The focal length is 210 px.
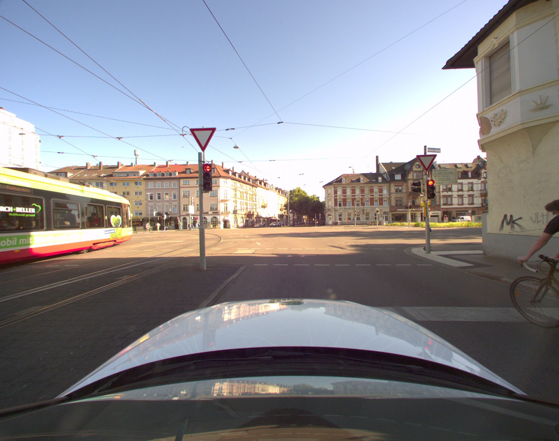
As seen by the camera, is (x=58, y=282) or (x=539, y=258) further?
(x=58, y=282)

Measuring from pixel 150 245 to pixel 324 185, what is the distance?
5161cm

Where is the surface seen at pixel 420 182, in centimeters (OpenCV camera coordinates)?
(586, -154, 892)

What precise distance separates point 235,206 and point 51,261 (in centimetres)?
5073

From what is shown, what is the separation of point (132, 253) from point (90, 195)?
12.3ft

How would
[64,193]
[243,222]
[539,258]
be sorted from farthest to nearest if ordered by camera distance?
[243,222]
[64,193]
[539,258]

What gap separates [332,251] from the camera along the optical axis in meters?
9.69

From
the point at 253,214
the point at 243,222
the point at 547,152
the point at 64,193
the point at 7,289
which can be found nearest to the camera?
the point at 7,289

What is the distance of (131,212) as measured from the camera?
15.3 m

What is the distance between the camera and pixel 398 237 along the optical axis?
635 inches

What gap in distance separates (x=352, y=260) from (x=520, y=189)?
5.53 meters

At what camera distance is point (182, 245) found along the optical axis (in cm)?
1307

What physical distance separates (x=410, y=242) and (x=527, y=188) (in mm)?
7004

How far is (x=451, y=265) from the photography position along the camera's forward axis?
6745 millimetres

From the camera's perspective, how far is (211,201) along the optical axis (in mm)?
58070

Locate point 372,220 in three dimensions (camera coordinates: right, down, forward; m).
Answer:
(24.45, 0.23, 57.22)

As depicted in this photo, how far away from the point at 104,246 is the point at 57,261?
10.6ft

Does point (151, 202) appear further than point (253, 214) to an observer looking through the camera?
No

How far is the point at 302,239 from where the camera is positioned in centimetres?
1589

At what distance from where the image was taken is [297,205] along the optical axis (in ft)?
223

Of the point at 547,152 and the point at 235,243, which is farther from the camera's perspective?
the point at 235,243

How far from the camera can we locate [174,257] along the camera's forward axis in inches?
337

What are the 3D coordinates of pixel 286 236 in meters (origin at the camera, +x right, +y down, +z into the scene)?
(0.31, 1.51, 18.21)
